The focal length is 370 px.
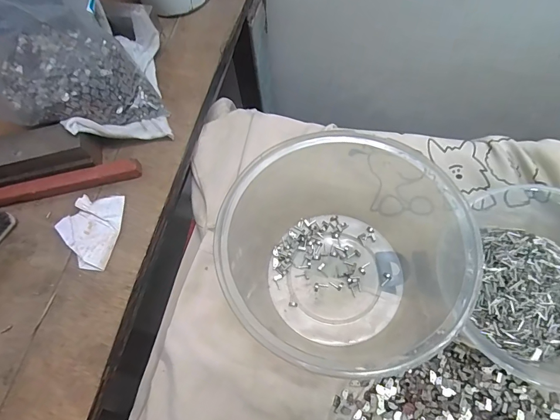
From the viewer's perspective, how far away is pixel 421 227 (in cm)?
28.5

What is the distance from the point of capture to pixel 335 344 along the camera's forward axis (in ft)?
0.838

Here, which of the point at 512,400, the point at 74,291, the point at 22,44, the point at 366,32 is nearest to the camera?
the point at 512,400

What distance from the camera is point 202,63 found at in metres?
0.316

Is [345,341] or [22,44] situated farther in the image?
[22,44]

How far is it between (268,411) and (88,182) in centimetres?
20.5

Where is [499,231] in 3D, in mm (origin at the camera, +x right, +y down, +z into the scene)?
(158, 15, 268)

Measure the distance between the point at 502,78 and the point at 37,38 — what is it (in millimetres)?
466

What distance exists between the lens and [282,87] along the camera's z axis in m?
0.510

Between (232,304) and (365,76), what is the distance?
0.398 meters

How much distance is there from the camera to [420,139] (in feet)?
1.047

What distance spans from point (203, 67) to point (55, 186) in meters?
0.150

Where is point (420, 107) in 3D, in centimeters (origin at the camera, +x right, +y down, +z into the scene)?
(18.7, -13.7, 49.6)

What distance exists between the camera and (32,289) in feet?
0.824

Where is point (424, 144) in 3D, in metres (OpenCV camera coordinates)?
(0.123, -0.055, 0.316)

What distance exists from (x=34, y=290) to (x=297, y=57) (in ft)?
1.275

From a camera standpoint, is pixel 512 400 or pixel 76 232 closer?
pixel 512 400

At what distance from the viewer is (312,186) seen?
0.292m

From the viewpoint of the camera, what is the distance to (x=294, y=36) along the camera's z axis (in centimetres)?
45.9

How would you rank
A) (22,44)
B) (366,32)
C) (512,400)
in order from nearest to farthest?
(512,400)
(22,44)
(366,32)

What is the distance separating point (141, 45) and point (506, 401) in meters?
0.370

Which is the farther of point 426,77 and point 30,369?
point 426,77

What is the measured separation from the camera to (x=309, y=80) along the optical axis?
504mm
